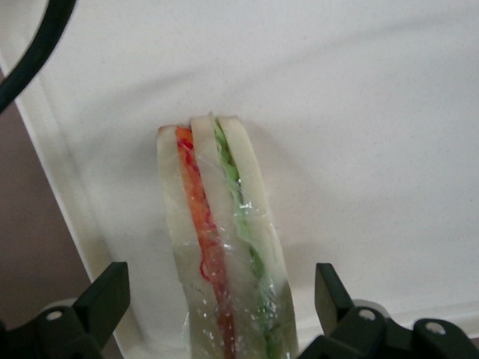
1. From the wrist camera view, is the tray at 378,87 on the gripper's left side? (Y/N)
N
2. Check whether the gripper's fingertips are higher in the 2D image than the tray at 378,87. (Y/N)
N
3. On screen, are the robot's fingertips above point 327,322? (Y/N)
Y
